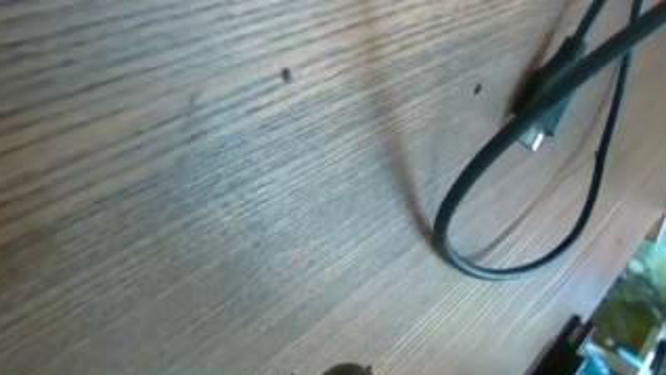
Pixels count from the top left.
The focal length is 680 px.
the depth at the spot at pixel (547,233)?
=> The depth is 41.9 centimetres.
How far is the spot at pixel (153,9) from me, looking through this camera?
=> 11.9 centimetres, roughly.
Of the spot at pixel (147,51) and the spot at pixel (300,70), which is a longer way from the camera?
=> The spot at pixel (300,70).
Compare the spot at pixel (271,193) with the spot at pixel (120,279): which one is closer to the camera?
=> Should be the spot at pixel (120,279).
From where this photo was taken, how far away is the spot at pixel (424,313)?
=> It's 29.1 centimetres away.
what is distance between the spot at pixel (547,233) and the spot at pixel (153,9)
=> I'd say 34.7 centimetres.
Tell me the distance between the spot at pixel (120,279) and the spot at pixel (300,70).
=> roughly 6.2 centimetres
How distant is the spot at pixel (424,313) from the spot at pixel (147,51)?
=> Straight line: 20.0 centimetres.
